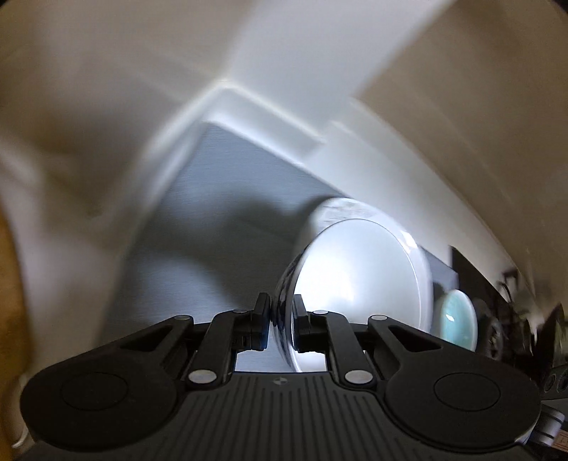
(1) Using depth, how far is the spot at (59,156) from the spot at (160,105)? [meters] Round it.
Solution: About 0.12 m.
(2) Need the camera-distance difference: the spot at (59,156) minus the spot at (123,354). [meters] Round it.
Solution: 0.12 m behind.
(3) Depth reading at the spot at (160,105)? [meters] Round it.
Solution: Approximately 0.21 m.
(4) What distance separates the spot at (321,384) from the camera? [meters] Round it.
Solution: 0.06 m, roughly.
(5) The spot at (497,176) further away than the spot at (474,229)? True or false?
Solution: false
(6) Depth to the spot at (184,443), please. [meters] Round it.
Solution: 0.04 m from the camera.
